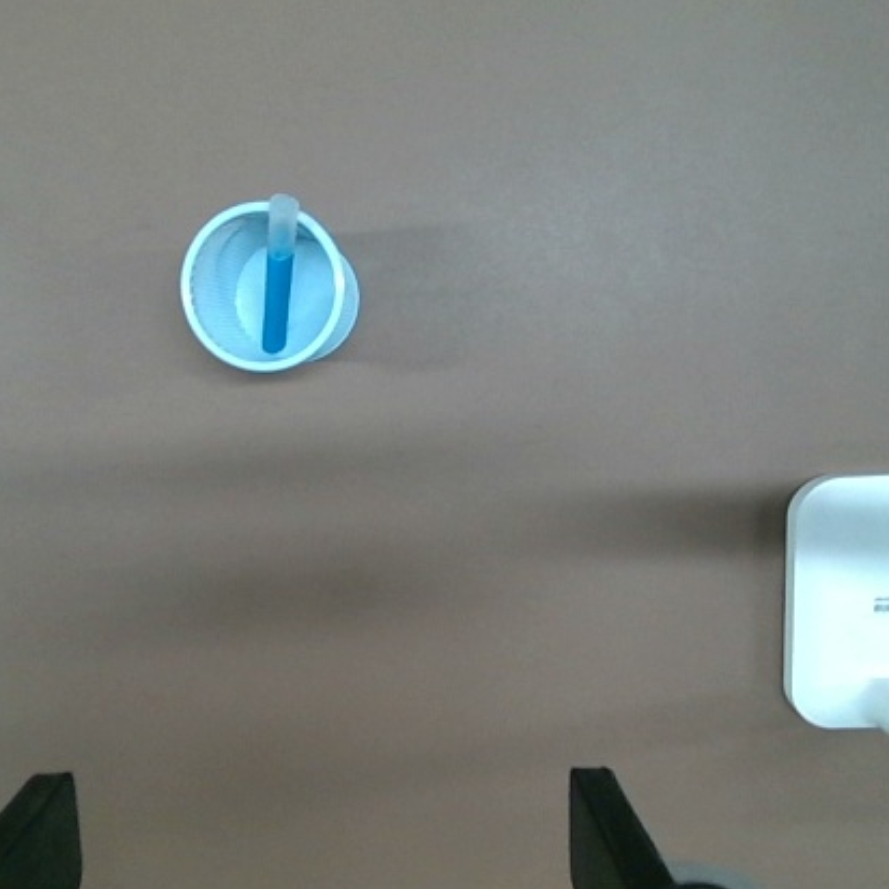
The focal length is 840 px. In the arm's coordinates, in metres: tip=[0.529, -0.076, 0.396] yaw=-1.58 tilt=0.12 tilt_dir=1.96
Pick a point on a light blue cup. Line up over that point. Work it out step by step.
Light blue cup: pixel (224, 263)
Where the gripper would land: (422, 474)
Error right in the picture ≈ -0.114 m
Error up in the picture ≈ 0.135 m
Picture right, in the arm's axes = (cos(yaw), sin(yaw)) = (cos(-1.58), sin(-1.58)) = (-0.009, -1.000)
Picture up, in the arm's axes = (-sin(yaw), cos(yaw)) = (1.000, -0.009)
Move = error right * picture right + error up * picture up = -0.114 * (-0.009, -1.000) + 0.135 * (1.000, -0.009) = (0.136, 0.113) m
Goal = tip + move = (0.529, -0.076) + (0.136, 0.113) = (0.665, 0.037) m
Length of the move = sqrt(0.136^2 + 0.113^2) = 0.177 m
Lined up to begin with (within 0.02 m)? 0.177 >= 0.02, so no
